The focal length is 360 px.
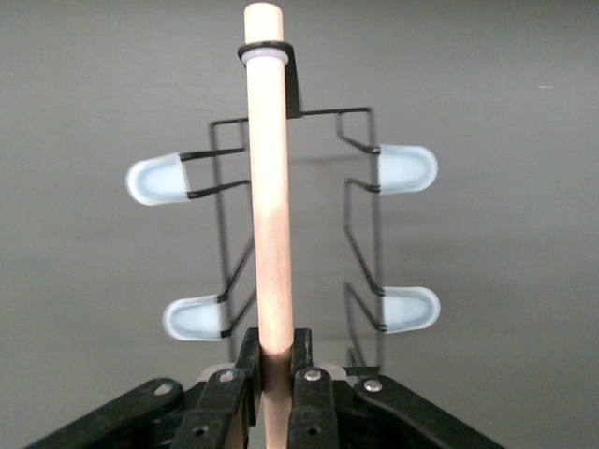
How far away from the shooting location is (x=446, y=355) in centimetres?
52.8

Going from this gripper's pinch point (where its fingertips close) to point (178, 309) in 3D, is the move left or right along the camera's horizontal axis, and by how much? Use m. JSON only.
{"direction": "left", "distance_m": 0.045}

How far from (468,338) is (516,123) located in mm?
301

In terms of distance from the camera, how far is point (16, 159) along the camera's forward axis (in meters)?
0.48

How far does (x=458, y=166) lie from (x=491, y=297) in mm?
193

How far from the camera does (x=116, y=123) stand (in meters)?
0.47

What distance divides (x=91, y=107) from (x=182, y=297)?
0.28 metres

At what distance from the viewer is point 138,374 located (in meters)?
0.54

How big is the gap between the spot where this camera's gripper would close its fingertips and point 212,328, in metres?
0.04

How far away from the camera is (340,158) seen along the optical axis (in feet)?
1.56

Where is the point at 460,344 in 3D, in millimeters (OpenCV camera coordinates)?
(229, 169, 525)

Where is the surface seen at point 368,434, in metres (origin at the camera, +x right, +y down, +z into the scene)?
(0.020, 0.061, 0.107)

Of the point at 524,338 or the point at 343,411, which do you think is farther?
the point at 524,338

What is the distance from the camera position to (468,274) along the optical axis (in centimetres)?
50.3

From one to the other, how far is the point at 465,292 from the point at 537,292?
0.10 meters

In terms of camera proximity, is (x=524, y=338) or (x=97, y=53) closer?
(x=97, y=53)

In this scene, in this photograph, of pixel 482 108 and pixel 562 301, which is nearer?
pixel 482 108

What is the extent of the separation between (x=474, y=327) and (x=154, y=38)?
0.58m

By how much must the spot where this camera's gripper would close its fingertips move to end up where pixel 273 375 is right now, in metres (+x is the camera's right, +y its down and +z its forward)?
(-0.001, -0.005, -0.024)

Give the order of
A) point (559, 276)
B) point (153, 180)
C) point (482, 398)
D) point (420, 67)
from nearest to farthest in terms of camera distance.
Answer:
point (153, 180), point (420, 67), point (559, 276), point (482, 398)

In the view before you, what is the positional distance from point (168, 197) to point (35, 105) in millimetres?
452

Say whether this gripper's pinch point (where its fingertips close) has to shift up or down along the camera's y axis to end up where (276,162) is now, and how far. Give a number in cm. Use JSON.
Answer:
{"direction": "up", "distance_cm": 8.6}

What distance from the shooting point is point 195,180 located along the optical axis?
19.02 inches

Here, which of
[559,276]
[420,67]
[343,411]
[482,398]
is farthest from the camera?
[482,398]

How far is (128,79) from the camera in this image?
1.506 ft

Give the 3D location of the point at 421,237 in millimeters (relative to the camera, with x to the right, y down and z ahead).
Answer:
(162, 12, 494)

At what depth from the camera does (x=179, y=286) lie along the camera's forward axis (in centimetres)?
51.4
